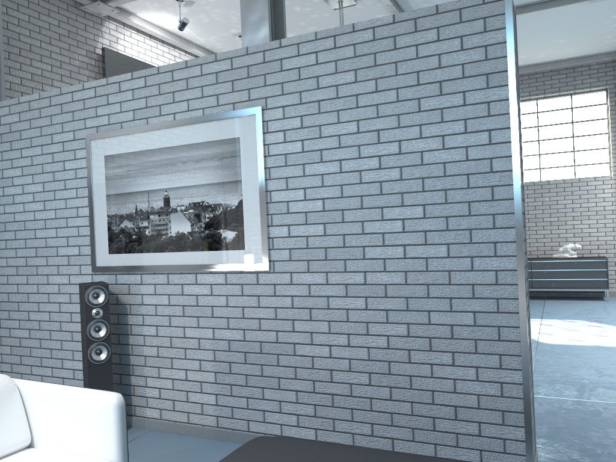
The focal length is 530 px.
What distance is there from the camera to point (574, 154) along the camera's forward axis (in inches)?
364

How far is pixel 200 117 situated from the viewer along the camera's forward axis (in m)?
3.47

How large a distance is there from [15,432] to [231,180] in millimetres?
1776

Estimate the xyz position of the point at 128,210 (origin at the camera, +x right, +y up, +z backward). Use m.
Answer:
(-1.26, 0.14, -3.75)

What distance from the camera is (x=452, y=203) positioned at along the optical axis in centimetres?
282

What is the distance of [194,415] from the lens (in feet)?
11.7

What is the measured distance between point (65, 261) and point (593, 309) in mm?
7105

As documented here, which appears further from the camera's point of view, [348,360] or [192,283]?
[192,283]

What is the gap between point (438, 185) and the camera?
285 centimetres

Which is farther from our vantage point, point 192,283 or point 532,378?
point 192,283

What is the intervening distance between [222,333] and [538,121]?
8062 mm

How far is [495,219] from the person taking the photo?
107 inches

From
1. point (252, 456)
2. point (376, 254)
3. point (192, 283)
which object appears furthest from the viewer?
point (192, 283)

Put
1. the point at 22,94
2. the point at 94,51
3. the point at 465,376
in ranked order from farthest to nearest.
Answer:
1. the point at 94,51
2. the point at 22,94
3. the point at 465,376

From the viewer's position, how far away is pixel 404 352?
2.94 m

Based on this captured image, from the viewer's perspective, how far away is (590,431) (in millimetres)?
3338

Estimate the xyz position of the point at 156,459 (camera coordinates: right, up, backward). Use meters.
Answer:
(-0.91, -1.38, -3.22)

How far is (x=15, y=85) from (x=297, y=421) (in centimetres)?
421

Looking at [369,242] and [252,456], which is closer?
[252,456]

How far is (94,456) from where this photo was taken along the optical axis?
93.2 inches

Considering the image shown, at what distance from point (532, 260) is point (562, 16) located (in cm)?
382

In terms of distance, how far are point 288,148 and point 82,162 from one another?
67.6 inches

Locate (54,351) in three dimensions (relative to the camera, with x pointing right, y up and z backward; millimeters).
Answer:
(-1960, -932, -4124)
